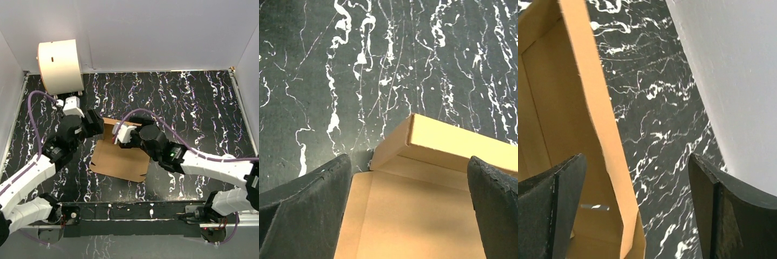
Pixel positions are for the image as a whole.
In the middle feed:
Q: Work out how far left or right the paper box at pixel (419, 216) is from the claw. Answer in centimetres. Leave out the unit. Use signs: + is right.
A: 1.3
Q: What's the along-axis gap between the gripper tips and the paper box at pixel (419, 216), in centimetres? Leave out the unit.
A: 3.4
